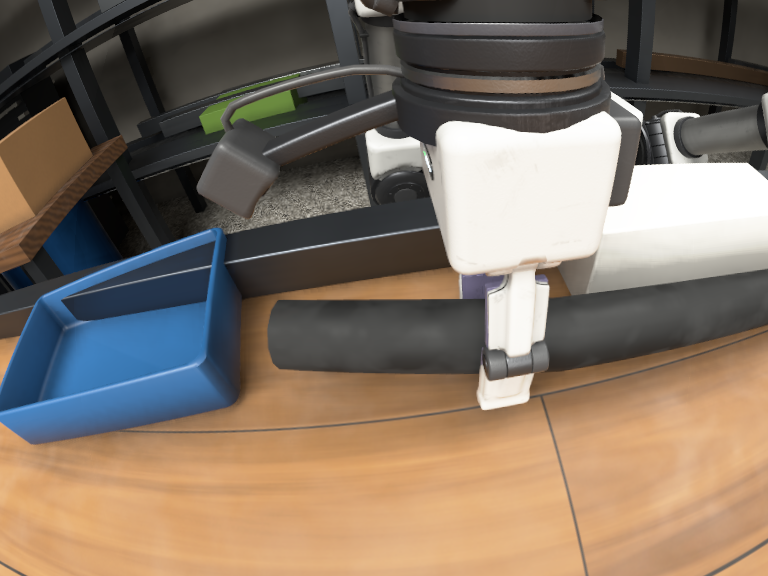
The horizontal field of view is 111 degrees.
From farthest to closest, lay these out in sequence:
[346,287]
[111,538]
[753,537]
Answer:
[346,287] > [111,538] > [753,537]

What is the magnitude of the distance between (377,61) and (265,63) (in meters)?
1.878

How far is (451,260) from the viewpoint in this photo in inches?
4.69

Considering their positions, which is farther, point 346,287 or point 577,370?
point 346,287

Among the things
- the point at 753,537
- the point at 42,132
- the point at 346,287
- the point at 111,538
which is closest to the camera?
the point at 753,537

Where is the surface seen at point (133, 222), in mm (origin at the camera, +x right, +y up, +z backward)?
(-1727, 452, -2321)

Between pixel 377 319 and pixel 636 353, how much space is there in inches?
5.57

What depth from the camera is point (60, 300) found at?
0.952 feet

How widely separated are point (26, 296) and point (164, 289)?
215mm

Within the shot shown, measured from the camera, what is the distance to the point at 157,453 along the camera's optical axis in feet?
0.700

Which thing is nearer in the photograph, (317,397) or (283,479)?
(283,479)

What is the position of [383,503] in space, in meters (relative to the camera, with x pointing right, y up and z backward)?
(0.000, -0.109, -0.179)

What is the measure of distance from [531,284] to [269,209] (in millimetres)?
2073

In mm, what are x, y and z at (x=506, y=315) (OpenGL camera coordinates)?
(45, -10, -140)

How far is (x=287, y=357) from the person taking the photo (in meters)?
0.199

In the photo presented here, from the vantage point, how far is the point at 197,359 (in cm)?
20.0

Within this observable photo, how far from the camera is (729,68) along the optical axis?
1294 millimetres

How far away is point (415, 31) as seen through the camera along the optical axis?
8.5cm

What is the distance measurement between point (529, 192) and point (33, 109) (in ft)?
8.053

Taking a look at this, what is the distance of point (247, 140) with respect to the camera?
0.120 m

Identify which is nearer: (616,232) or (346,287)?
(616,232)

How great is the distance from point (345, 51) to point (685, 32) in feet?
7.559

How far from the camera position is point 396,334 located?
188mm
